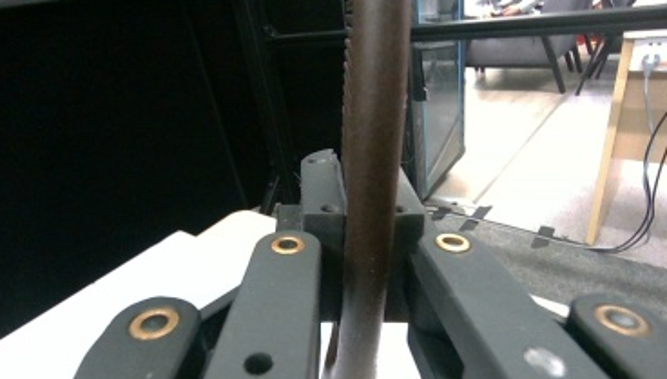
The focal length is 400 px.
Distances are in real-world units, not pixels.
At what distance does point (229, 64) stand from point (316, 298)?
1351 mm

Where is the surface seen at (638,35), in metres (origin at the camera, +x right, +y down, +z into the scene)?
(0.807, -0.407, 1.070)

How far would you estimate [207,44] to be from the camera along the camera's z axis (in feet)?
4.012

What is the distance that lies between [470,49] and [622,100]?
202.6cm

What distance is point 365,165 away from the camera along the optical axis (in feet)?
0.232

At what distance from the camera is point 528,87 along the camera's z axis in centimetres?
304.8

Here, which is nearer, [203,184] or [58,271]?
[58,271]

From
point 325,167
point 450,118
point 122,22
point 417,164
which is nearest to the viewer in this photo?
point 325,167

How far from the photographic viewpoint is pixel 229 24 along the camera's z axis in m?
1.267

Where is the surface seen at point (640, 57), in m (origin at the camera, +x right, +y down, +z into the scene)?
(0.825, -0.356, 1.087)

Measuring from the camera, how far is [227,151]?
1.357 meters

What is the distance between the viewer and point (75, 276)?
1.075m

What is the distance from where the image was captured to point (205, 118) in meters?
1.271

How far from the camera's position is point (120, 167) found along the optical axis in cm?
110.1

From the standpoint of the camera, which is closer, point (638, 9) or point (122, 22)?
point (638, 9)

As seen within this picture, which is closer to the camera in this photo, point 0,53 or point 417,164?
point 0,53

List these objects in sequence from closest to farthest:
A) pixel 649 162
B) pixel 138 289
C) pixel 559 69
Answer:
pixel 138 289 < pixel 649 162 < pixel 559 69

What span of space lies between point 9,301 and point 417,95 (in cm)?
135.7

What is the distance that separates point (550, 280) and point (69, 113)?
58.98 inches

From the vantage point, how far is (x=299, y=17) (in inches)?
48.88

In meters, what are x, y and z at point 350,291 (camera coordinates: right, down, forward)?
(0.004, 0.021, 0.083)

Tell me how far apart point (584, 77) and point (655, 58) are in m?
2.251

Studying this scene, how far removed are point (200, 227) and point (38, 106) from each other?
0.591m
